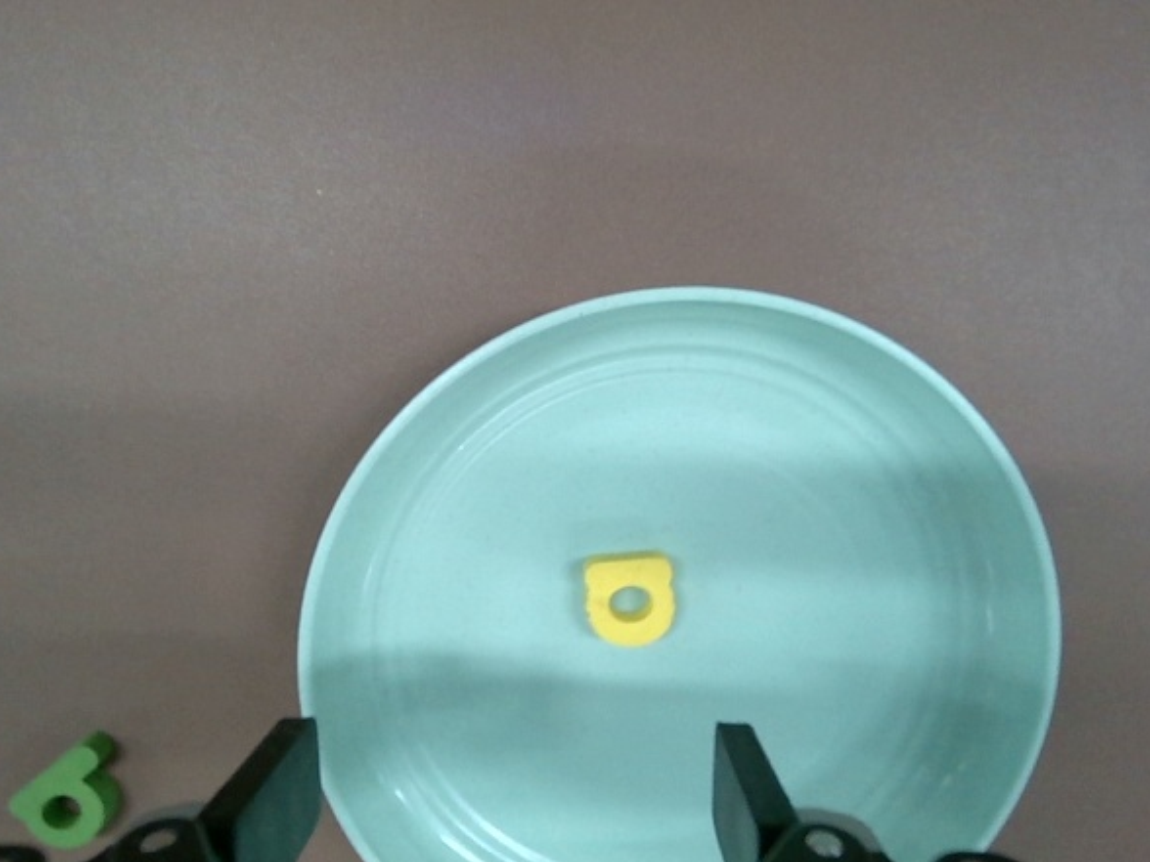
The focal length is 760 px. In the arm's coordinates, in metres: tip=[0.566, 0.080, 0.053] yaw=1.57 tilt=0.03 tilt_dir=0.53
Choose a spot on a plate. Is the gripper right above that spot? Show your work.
Plate: at (843, 518)
Spot straight below the gripper: (530, 656)
Gap right in the picture: about 0.087 m
Gap up in the picture: about 0.039 m
Picture right, in the arm's axes = (cos(yaw), sin(yaw)) = (cos(1.57), sin(1.57)) = (0.001, 1.000)
Picture up, in the arm's axes = (-sin(yaw), cos(yaw)) = (-1.000, 0.001)
Move = gap right * picture right + gap up * picture up = 0.087 * (0.001, 1.000) + 0.039 * (-1.000, 0.001) = (-0.039, 0.087) m
Target = tip + move = (0.566, 0.080) + (-0.039, 0.087) = (0.527, 0.167) m
Length of the move = sqrt((-0.039)^2 + 0.087^2) = 0.095 m
Lined up (within 0.02 m)? 0.095 >= 0.02, so no
